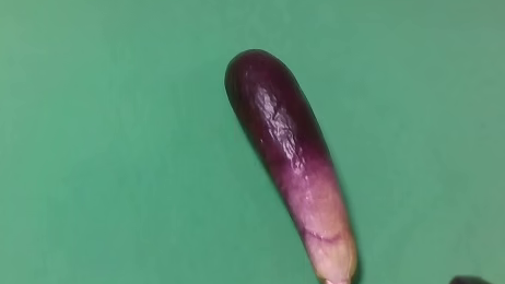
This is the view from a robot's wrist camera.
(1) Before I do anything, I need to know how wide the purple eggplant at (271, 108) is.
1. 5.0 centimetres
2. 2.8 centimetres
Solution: 2
